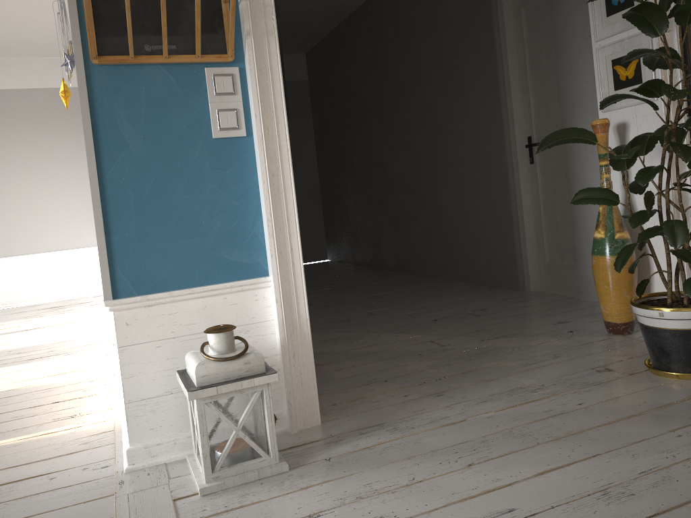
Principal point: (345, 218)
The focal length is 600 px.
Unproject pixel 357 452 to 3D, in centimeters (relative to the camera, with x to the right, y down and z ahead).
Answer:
(4, 79, 201)

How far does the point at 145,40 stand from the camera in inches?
82.7

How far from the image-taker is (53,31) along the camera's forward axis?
646 cm

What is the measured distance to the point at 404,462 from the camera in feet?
6.23

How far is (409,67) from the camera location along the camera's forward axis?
5.80 meters

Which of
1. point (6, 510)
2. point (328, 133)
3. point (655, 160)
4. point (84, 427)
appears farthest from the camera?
point (328, 133)

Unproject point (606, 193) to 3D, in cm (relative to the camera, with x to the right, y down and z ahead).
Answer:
(110, -10, 251)

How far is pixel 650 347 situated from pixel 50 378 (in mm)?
3177

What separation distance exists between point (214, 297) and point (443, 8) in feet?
12.7

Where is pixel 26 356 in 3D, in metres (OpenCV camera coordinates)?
(-2.23, 0.97, 4.18)

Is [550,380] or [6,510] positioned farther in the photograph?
[550,380]

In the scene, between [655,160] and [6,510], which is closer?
[6,510]

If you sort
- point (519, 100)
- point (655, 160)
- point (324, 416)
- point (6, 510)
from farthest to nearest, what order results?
1. point (519, 100)
2. point (655, 160)
3. point (324, 416)
4. point (6, 510)

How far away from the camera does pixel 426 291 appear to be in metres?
5.05

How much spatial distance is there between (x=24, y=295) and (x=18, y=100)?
2.38m

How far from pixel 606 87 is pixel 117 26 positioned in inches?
99.8

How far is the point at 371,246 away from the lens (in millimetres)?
7165

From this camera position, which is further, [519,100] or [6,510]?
[519,100]

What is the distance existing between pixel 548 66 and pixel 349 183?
12.1ft

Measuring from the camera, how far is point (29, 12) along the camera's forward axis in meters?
5.83

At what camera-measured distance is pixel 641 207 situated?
316 centimetres

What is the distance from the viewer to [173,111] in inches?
84.3

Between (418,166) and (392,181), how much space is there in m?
0.61
